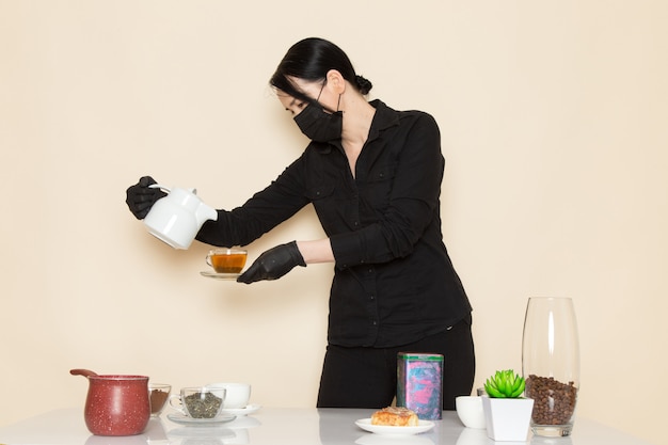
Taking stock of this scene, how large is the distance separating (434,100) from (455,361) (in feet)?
3.02

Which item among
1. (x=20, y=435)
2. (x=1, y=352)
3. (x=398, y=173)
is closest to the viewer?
(x=20, y=435)

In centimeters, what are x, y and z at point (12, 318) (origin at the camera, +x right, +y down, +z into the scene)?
(-101, 30, 253)

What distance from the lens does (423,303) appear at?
2.11 meters

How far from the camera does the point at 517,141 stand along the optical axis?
2.60 m

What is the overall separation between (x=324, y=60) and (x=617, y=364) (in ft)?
4.42

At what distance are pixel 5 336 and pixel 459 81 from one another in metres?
1.66

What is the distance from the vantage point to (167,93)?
8.52 feet

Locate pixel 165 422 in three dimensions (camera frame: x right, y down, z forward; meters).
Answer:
(-0.34, 0.40, 1.63)

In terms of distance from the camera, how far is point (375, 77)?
103 inches

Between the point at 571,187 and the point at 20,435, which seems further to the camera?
the point at 571,187

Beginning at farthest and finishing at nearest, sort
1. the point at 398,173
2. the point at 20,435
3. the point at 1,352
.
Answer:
the point at 1,352 > the point at 398,173 > the point at 20,435

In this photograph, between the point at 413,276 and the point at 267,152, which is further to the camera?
the point at 267,152

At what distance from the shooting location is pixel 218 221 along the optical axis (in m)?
2.33

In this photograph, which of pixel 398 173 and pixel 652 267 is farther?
pixel 652 267

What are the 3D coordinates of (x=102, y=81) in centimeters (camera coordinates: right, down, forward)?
(-75, -45, 259)

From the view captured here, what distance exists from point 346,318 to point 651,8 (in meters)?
1.45

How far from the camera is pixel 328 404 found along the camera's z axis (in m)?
2.16

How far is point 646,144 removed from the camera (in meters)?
2.59

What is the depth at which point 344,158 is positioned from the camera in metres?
2.26

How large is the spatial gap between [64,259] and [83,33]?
730mm

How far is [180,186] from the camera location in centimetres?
259

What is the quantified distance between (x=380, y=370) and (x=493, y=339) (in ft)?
1.96
